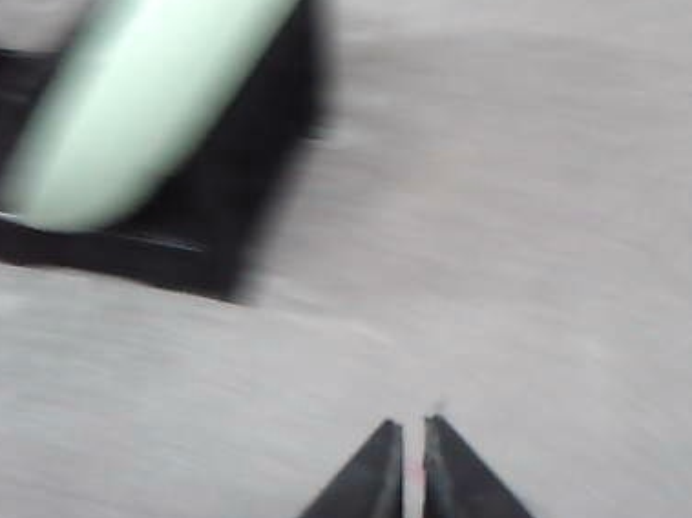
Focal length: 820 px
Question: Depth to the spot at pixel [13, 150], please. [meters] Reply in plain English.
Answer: The spot at pixel [13, 150] sits 0.378 meters from the camera.

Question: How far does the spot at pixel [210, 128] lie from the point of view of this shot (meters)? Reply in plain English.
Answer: Measured from the camera, the spot at pixel [210, 128] is 0.260 meters away.

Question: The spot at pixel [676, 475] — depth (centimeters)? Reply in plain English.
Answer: Seen from the camera, the spot at pixel [676, 475] lies at a depth of 26.2 centimeters.

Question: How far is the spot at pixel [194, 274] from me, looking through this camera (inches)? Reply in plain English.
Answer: In camera coordinates, the spot at pixel [194, 274] has a depth of 12.4 inches.

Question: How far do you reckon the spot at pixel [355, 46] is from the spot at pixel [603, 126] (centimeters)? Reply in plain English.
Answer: As the crow flies, the spot at pixel [355, 46] to the spot at pixel [603, 126] is 14.0 centimeters.

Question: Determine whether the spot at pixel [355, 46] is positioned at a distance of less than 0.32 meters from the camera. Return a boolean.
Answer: false

